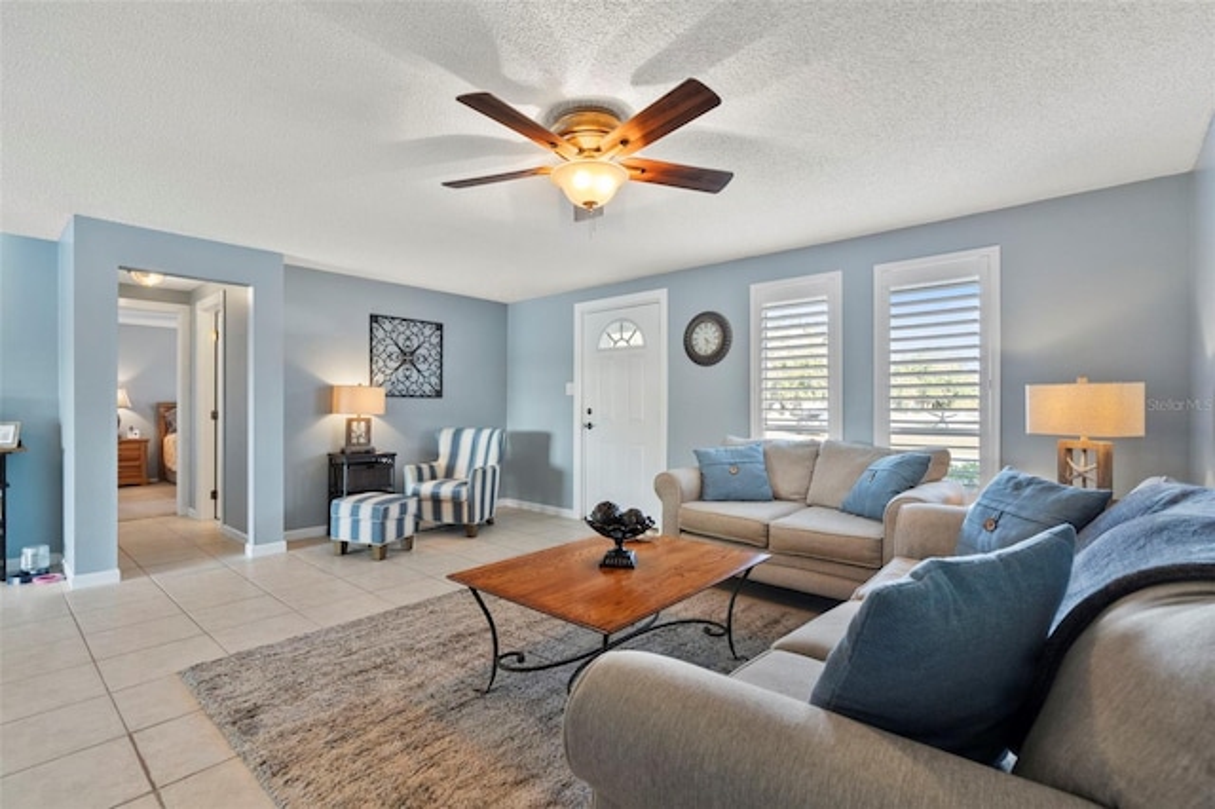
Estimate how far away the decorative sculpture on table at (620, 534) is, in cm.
232.6
